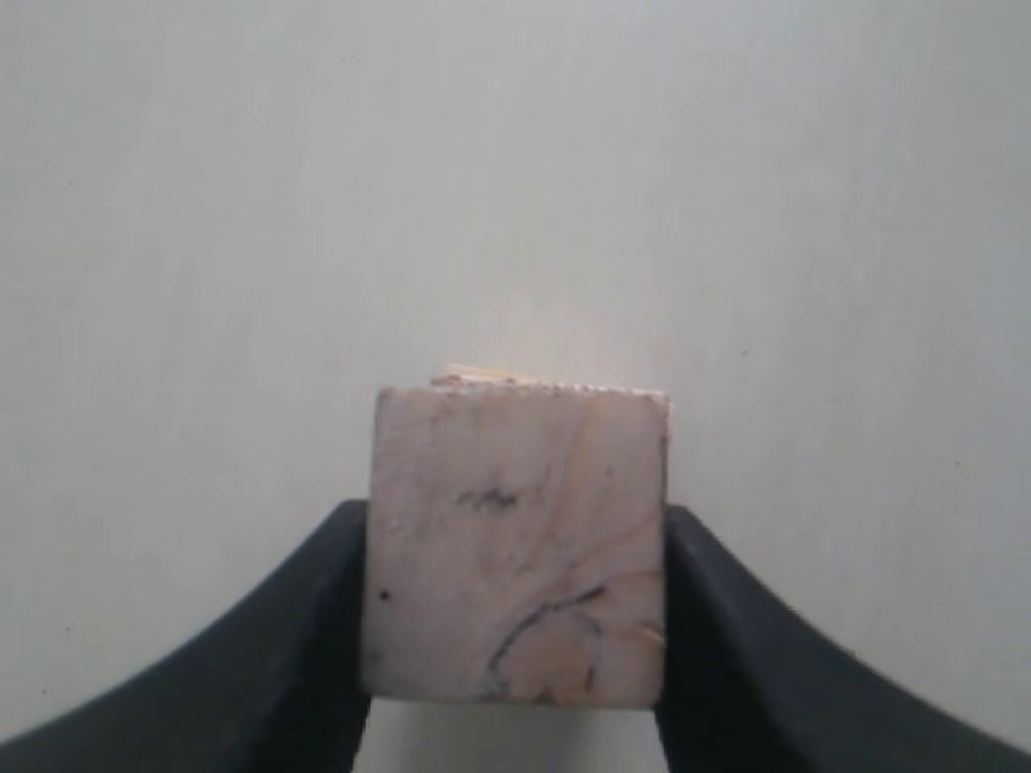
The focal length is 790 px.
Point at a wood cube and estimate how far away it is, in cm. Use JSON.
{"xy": [513, 543], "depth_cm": 10.1}
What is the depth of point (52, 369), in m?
0.36
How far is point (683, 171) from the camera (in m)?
0.37
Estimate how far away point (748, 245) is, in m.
0.36
